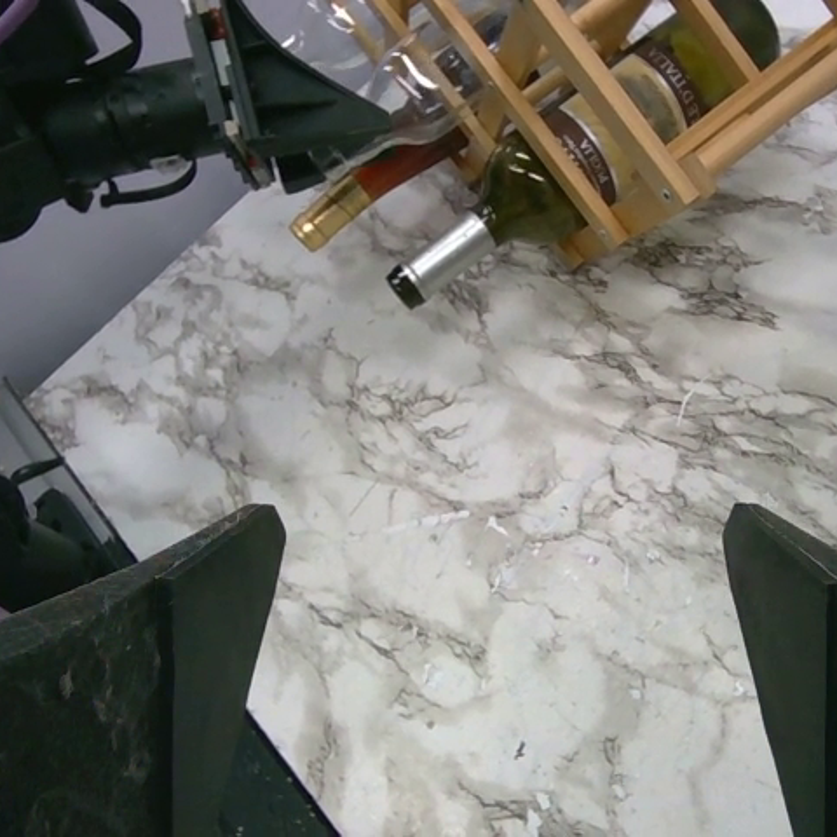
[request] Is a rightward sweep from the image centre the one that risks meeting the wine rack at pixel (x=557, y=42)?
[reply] yes
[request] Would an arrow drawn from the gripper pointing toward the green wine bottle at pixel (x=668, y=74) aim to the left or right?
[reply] right
